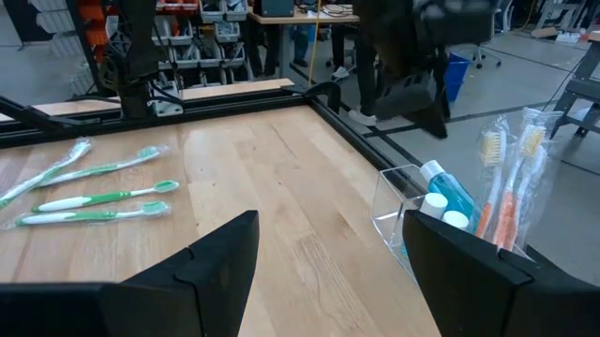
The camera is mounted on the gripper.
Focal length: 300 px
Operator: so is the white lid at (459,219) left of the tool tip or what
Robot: No.
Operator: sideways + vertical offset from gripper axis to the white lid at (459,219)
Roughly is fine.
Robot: Right 6 inches and down 4 inches.
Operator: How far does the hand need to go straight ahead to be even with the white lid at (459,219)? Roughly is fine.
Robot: Approximately 6 inches.
